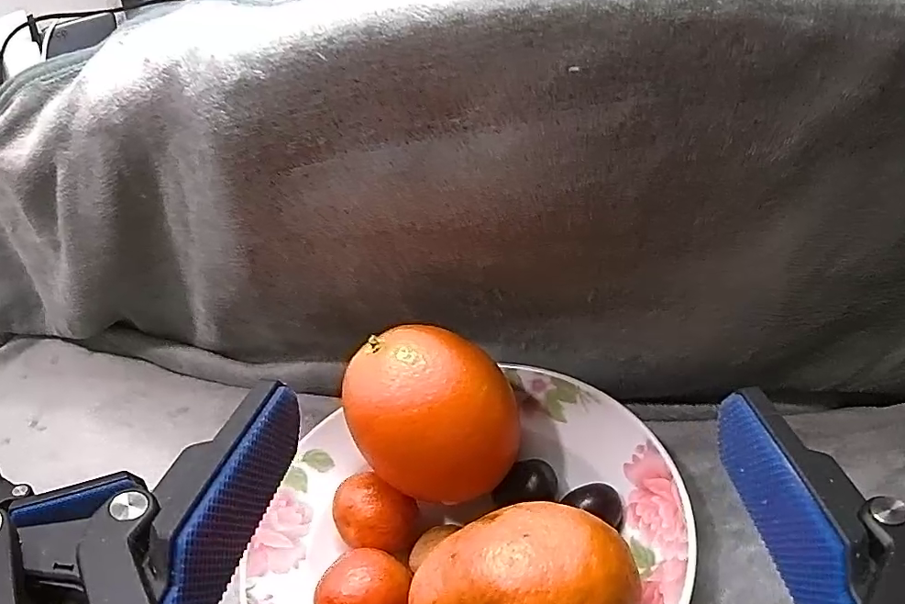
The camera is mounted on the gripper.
Input: Imagine someone sliding the blanket-covered bolster over to the large orange seen at [428, 412]. Right or left, in the image?
Output: left
Input: With the large orange seen at [428, 412] as the reference, is the white floral plate seen at [661, 537] to its left or right in the image?
Output: right
Input: Does the width of the large orange seen at [428, 412] exceed 1 inch?
Output: yes
Input: Answer up or down. In the frame, which way is the white floral plate seen at [661, 537] from the large orange seen at [428, 412]?
Output: down
